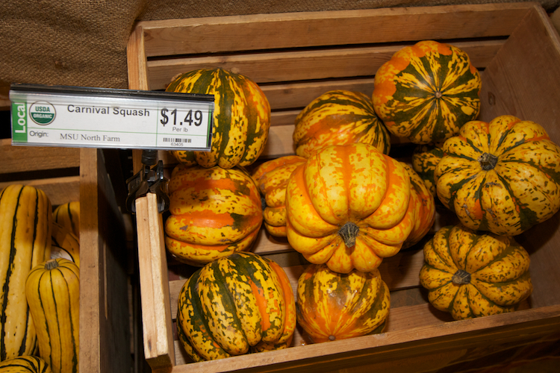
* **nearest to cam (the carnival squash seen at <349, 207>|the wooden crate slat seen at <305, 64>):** the carnival squash
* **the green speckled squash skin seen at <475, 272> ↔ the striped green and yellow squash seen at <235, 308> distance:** 306 millimeters
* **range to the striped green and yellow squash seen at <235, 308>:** 565 millimeters
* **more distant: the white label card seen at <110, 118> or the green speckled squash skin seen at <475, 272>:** the green speckled squash skin
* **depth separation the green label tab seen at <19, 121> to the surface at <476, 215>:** 193 millimeters
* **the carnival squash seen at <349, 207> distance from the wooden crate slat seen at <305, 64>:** 257 millimeters
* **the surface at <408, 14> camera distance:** 690 millimeters
